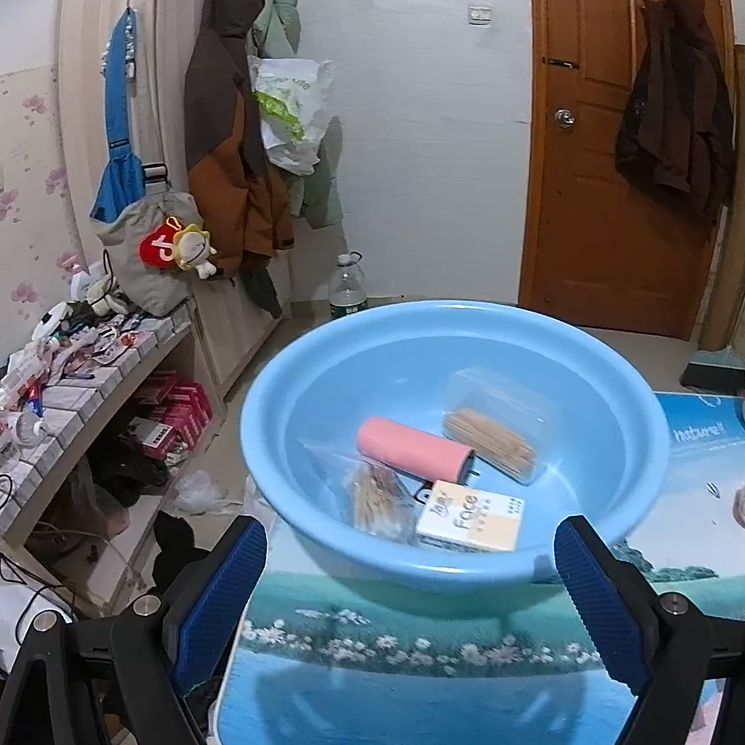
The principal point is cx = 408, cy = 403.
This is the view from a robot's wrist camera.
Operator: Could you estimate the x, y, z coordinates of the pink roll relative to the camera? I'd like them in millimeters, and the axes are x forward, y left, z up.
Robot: (288, -1, -31)
